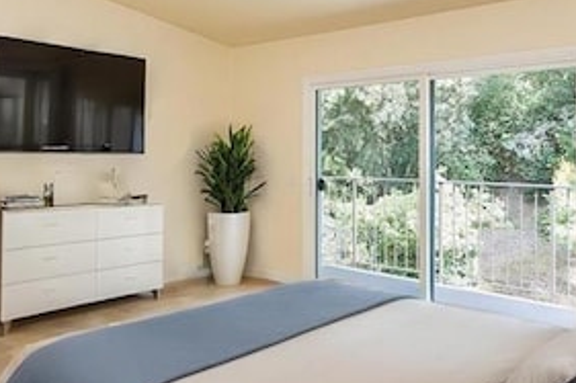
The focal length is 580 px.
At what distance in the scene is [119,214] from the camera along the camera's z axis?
4706 mm

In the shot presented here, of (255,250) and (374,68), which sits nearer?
(374,68)

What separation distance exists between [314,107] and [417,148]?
109cm

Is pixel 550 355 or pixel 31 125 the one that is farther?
pixel 31 125

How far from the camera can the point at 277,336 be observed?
2.32m

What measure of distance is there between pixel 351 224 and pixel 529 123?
5.80 ft

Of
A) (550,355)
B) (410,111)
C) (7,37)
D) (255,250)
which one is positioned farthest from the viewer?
(255,250)

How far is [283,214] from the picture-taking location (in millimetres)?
5747

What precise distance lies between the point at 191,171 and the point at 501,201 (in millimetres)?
2839

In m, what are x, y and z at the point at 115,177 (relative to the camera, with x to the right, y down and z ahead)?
(-1.55, -0.14, 5.03)

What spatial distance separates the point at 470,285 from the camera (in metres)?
4.91

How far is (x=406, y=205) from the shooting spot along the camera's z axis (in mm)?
5088

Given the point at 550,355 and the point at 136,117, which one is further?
the point at 136,117

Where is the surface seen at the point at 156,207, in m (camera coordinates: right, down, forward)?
(-1.16, 0.13, 4.99)

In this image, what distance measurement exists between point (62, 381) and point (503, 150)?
370 cm

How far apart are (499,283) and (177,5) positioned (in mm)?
3478

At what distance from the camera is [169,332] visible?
2.30 m

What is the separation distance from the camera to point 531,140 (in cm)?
446

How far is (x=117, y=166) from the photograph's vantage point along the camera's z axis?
5.12 m

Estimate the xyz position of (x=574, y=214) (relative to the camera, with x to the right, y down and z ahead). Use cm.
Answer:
(196, 13, 434)

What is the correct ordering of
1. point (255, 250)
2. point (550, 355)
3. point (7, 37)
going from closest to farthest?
point (550, 355) → point (7, 37) → point (255, 250)

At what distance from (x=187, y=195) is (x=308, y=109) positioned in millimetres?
1489

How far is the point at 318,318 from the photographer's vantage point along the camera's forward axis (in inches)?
102
